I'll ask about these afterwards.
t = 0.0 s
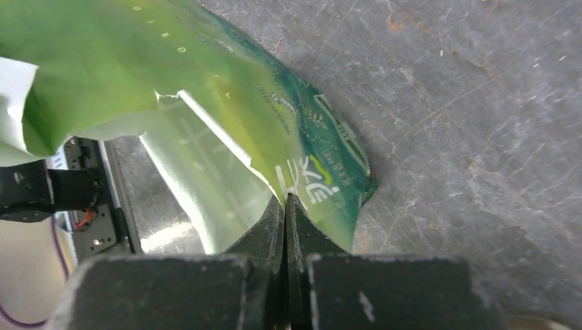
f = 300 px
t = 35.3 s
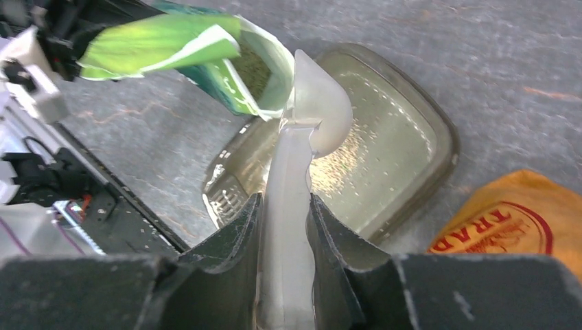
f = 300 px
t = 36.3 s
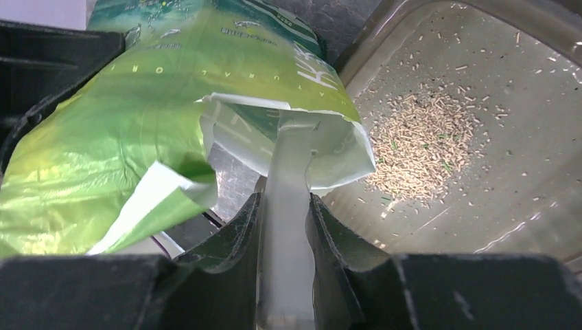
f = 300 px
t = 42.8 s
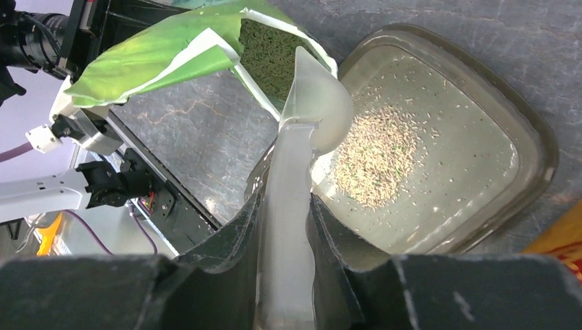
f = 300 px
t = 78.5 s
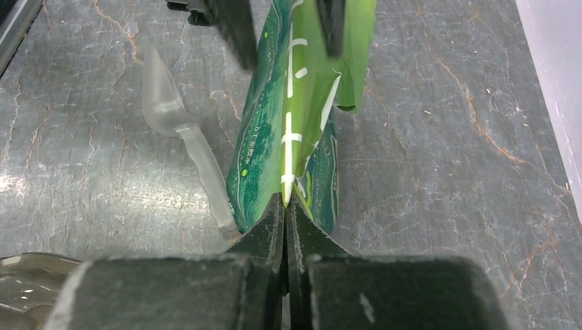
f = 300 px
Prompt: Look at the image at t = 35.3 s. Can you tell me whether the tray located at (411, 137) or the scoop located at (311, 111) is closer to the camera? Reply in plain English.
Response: When the tray located at (411, 137) and the scoop located at (311, 111) are compared by distance to the camera, the closer is the scoop.

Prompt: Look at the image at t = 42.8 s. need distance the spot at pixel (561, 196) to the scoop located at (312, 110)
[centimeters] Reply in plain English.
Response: The actual distance between the spot at pixel (561, 196) and the scoop located at (312, 110) is close to 33.6 cm.

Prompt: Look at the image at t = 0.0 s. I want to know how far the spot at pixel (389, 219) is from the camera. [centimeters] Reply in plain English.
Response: The spot at pixel (389, 219) is at a depth of 31.3 cm.

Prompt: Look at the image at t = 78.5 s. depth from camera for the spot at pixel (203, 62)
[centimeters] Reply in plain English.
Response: The distance from the camera to the spot at pixel (203, 62) is 38.2 cm.

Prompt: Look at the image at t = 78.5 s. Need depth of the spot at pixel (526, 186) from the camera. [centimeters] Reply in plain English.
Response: From where the picture was taken, the spot at pixel (526, 186) is about 36.5 cm away.

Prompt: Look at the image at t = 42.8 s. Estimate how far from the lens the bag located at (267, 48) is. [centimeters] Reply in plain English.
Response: The camera sees the bag located at (267, 48) at a depth of 22.5 cm.

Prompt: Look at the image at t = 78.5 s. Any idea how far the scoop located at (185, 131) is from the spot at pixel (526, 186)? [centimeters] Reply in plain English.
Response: The spot at pixel (526, 186) lies at a distance from the scoop located at (185, 131) of about 41.0 cm.

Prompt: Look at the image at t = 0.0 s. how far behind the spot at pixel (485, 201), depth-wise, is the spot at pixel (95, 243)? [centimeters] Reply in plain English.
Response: From the viewpoint, the spot at pixel (95, 243) is farther than the spot at pixel (485, 201) by approximately 17.6 cm.

